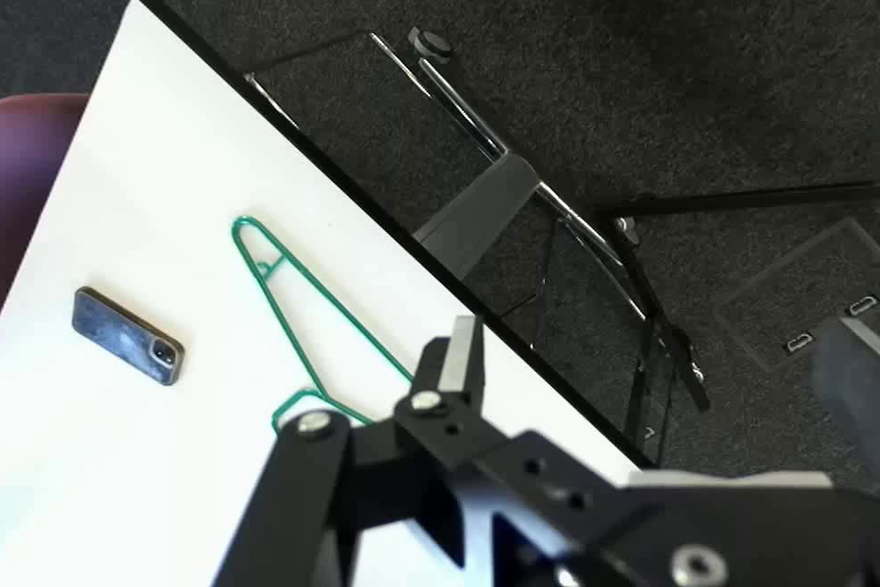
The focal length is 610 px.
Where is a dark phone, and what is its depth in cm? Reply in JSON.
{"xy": [129, 337], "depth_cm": 76.6}
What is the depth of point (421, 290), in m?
0.625
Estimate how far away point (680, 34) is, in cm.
115.0
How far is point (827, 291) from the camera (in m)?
1.280
